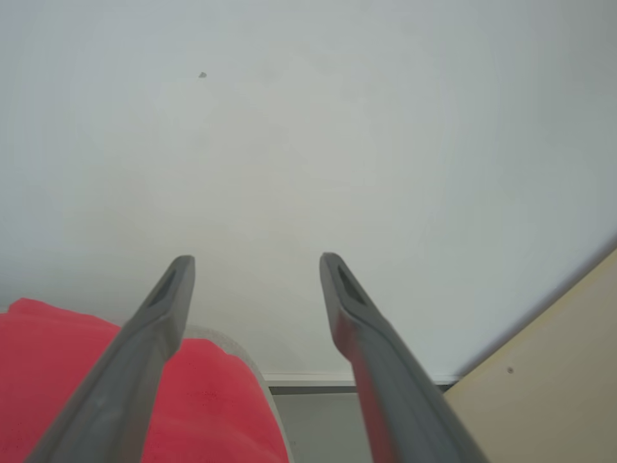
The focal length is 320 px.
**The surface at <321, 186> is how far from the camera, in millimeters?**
It's roughly 404 millimeters from the lens.

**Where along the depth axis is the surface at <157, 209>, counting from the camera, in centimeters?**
The camera is 34.5 centimeters from the surface at <157, 209>.

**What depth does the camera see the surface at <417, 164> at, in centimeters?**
The surface at <417, 164> sits about 43.5 centimeters away.

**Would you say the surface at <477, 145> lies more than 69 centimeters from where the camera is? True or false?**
false

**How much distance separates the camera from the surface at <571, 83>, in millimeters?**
Close to 432 millimeters.

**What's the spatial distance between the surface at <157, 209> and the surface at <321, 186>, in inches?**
About 7.8 inches.

